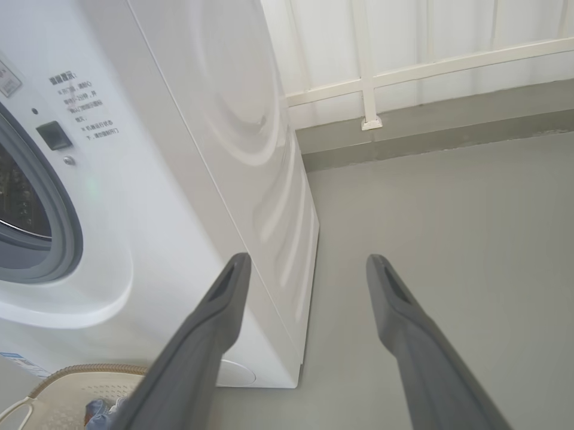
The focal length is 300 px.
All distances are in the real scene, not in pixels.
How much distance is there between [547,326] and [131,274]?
590 mm

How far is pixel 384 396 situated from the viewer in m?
0.424

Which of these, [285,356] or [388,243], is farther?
[388,243]

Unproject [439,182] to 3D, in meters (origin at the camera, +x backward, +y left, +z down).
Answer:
(-0.782, -0.417, -0.088)

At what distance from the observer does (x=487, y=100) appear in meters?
0.958

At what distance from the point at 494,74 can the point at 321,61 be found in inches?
23.58

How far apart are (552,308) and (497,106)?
0.729m

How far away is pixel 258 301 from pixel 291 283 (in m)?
0.137

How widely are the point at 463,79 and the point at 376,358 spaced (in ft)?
3.258

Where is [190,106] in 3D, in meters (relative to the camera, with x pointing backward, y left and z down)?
(-0.256, 0.084, -0.094)

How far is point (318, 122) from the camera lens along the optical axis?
108.3 cm

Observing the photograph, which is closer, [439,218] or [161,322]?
[161,322]

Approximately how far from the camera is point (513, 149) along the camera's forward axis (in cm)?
81.2

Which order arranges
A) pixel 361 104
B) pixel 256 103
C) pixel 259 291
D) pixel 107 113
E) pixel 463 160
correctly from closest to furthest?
pixel 107 113
pixel 259 291
pixel 256 103
pixel 463 160
pixel 361 104

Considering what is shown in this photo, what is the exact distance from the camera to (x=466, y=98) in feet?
3.306

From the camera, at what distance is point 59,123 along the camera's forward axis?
0.232 metres

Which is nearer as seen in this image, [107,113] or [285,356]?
[107,113]

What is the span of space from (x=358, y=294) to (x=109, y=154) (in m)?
0.495

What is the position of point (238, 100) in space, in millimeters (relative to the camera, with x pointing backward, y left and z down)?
(-353, 59, -137)

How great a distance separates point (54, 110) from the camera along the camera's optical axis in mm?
204

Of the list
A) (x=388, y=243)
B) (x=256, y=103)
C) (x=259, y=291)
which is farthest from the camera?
(x=388, y=243)

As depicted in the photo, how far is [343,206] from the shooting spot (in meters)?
0.816

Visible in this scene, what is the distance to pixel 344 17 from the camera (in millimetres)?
856
